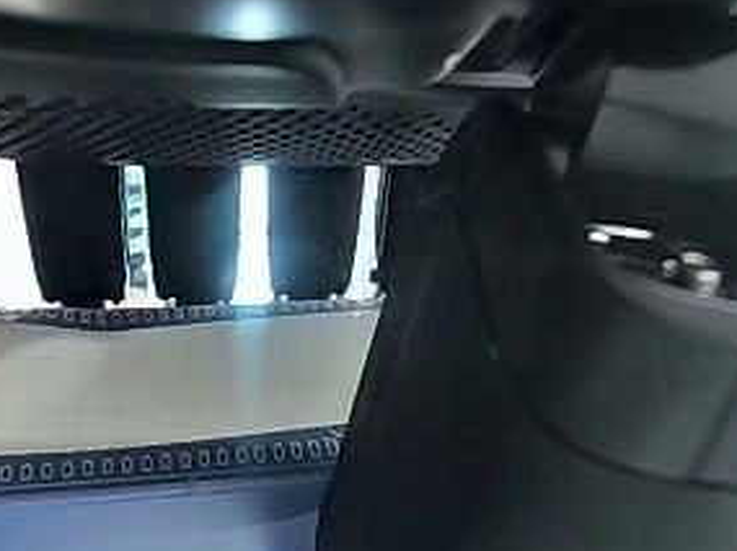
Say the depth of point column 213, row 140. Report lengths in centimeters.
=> 9.2 centimeters
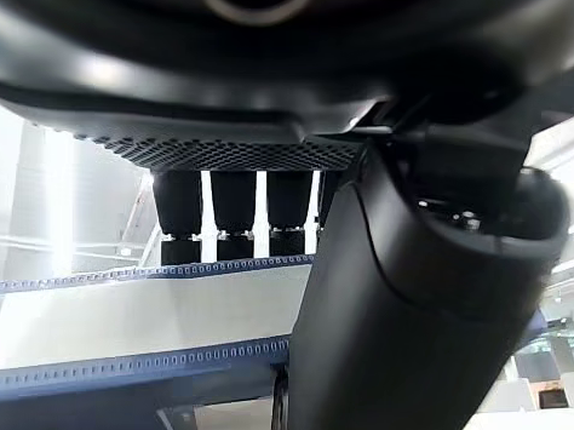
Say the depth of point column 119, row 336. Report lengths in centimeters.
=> 10.1 centimeters
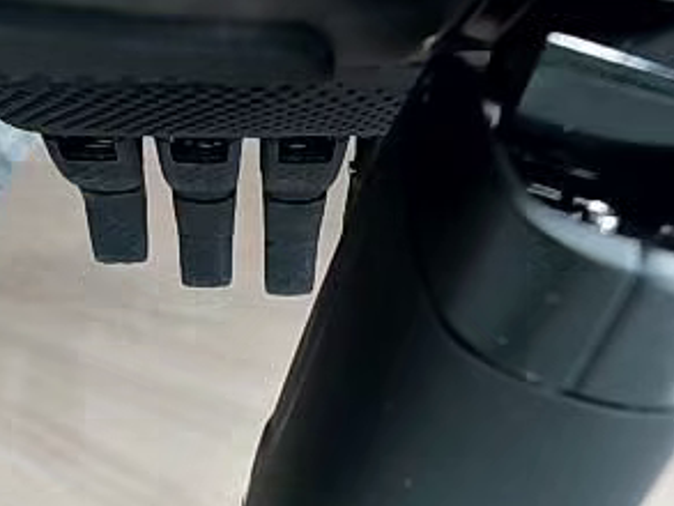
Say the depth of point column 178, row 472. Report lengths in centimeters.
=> 40.2 centimeters
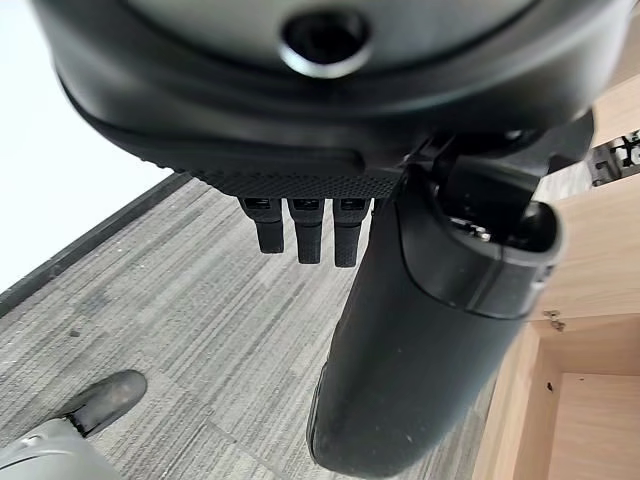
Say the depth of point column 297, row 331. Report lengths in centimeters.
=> 68.8 centimeters
